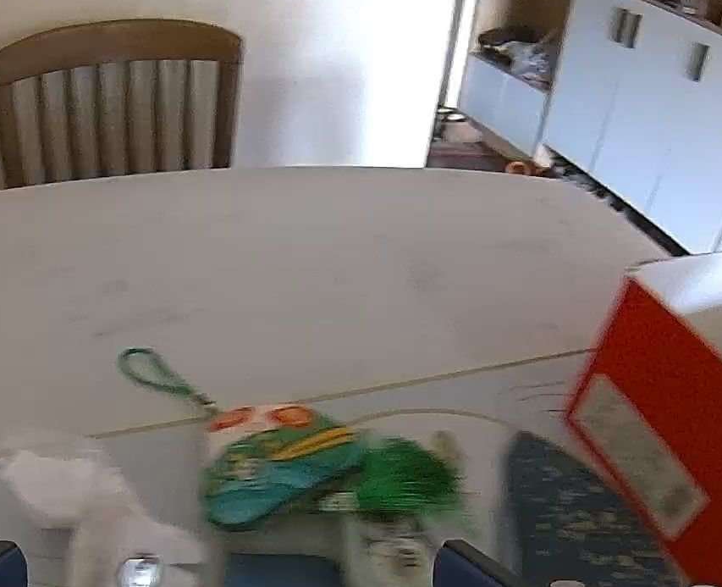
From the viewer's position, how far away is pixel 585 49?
2397 millimetres

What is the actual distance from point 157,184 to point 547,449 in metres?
0.38

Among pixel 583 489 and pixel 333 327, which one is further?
pixel 333 327

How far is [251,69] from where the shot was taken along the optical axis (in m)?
1.22

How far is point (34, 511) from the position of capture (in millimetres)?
229

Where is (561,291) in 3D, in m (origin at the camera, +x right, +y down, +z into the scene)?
(0.169, -0.006, 0.514)

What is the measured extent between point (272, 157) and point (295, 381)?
3.471 ft

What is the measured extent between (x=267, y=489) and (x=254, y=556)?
0.04m

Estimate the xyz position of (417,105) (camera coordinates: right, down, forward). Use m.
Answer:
(0.144, -0.441, 1.449)

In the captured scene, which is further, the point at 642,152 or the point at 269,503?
the point at 642,152

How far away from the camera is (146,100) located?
108.3 centimetres

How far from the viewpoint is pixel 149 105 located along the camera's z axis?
109.2 cm

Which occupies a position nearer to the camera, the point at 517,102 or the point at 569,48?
the point at 569,48

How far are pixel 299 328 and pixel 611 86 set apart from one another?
235.6 centimetres

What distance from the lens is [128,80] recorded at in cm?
105.3

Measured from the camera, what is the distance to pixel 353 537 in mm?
266

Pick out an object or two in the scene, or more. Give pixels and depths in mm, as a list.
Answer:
- table (152, 253): 444 mm
- white plush (102, 534): 215 mm

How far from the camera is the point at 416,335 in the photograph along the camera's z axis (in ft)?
1.39
